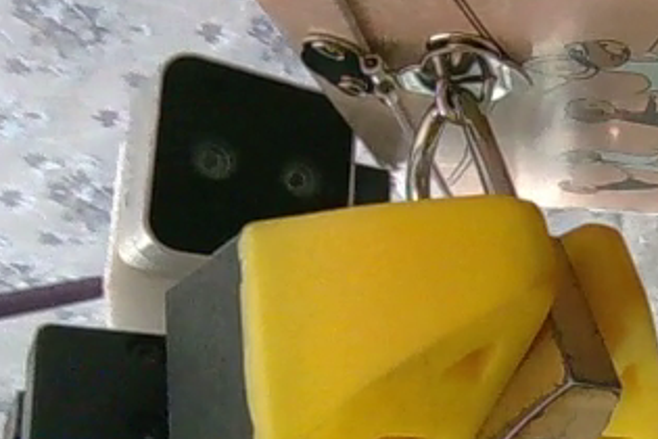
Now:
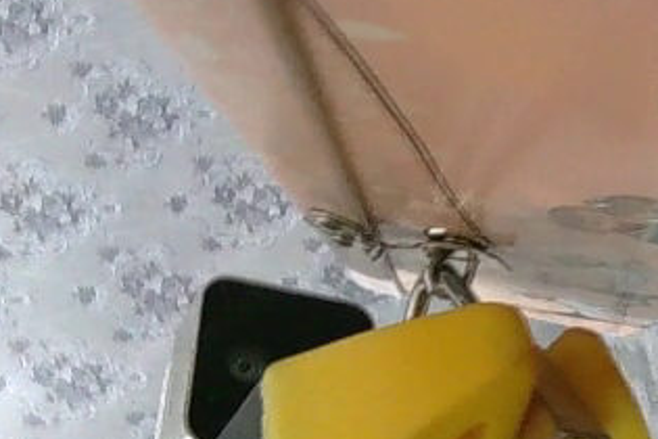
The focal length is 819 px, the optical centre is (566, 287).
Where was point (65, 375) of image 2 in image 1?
out of view
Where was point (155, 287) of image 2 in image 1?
[54, 15]
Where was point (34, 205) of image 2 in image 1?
out of view
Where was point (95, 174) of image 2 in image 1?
out of view
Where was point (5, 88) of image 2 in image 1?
out of view
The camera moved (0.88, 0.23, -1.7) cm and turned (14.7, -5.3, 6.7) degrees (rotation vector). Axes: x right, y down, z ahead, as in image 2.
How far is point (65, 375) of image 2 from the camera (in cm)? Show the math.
Same point in image 1: out of view, so can't triangulate
Estimated depth ≈ 54.1 cm
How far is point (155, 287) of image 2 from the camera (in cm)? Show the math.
Same point in image 1: (54, 15)
Lens distortion: too large to triangulate
Estimated depth ≈ 53.7 cm
